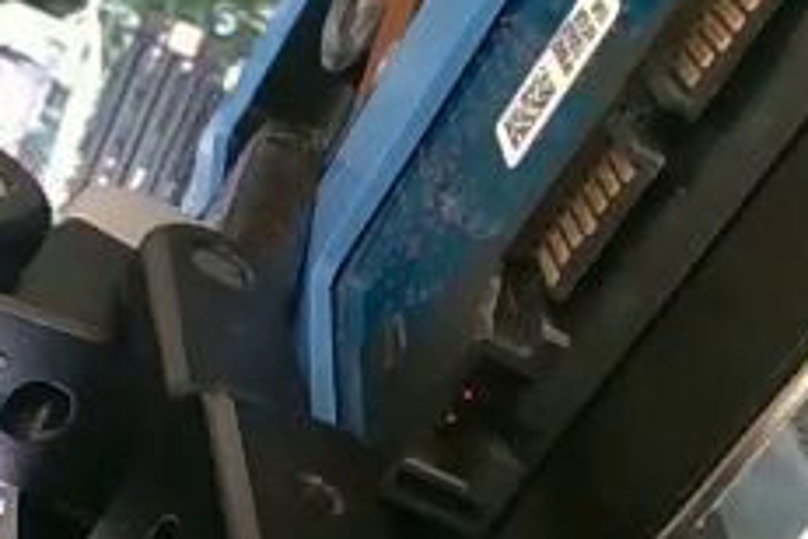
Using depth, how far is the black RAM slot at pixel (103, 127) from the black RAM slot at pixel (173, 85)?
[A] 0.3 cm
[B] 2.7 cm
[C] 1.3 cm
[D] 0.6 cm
B
